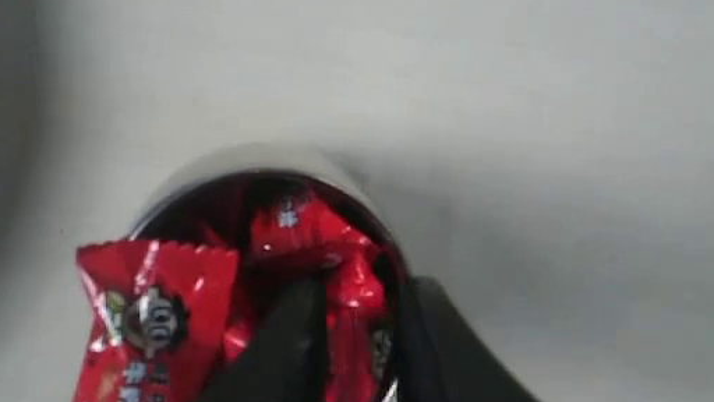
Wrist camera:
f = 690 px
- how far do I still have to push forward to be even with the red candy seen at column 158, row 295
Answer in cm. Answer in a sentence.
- Measured along the approach axis, the fingertips are short of the red candy seen at column 158, row 295 by 1.3 cm.
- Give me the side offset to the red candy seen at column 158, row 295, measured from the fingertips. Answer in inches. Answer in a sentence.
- The left-right offset of the red candy seen at column 158, row 295 with respect to the end effector is 1.6 in left.
